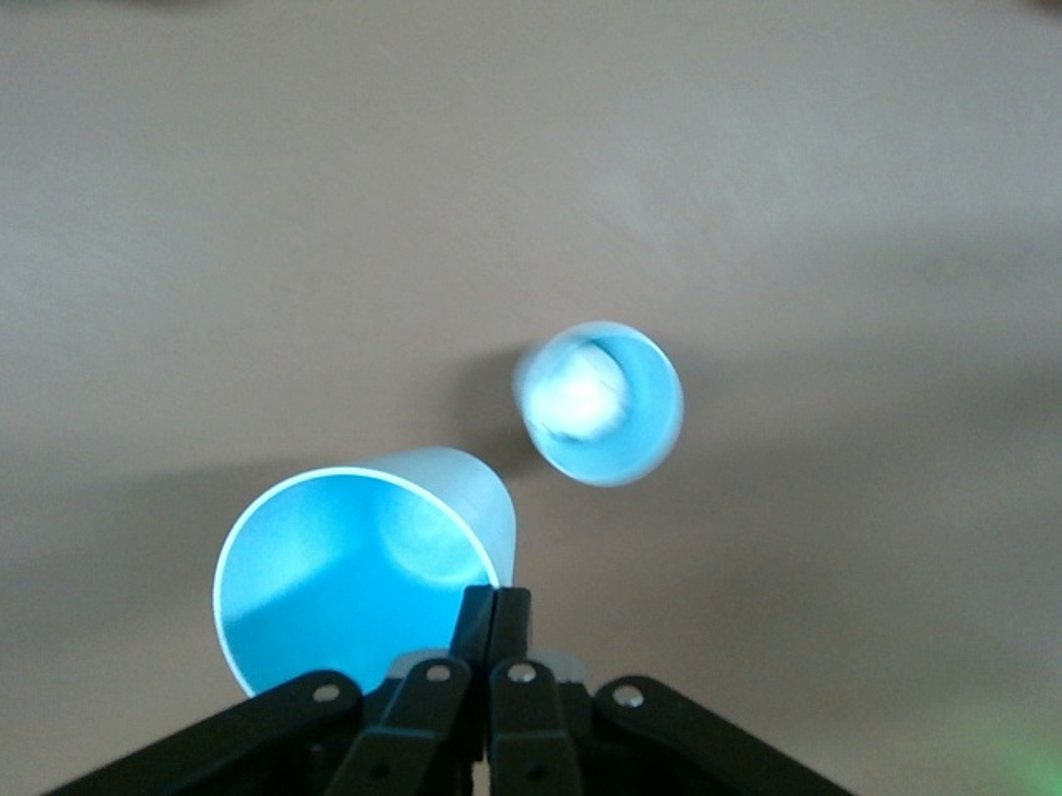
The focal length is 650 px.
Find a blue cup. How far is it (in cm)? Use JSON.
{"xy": [599, 390], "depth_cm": 38.3}
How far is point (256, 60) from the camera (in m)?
0.327
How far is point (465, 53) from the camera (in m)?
0.348
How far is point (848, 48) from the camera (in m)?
0.393
